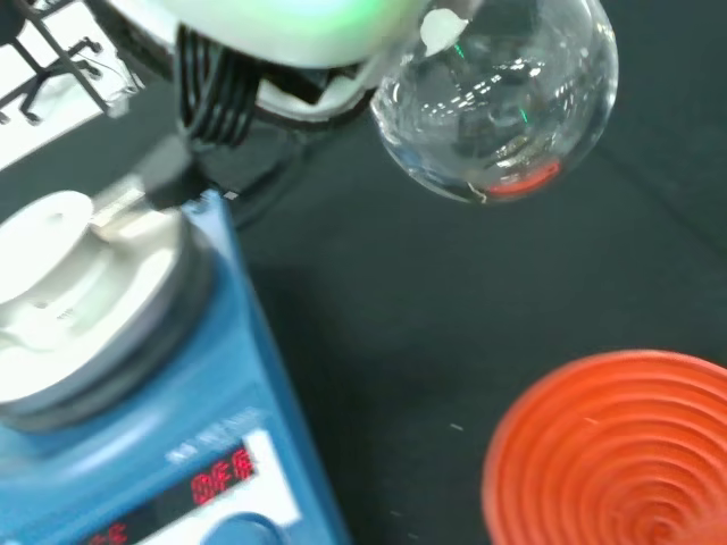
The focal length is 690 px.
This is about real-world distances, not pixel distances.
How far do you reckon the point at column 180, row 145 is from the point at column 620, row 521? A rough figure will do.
~255 millimetres.
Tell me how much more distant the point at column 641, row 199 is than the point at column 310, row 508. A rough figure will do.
~96 millimetres.
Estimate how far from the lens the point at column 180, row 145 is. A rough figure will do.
~342 millimetres.
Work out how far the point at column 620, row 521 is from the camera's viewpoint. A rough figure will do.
~257 millimetres.
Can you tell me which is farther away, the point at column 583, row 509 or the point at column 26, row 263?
The point at column 26, row 263.
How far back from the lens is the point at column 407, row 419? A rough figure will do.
~332 millimetres.
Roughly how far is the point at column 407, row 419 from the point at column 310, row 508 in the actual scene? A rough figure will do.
~76 millimetres.
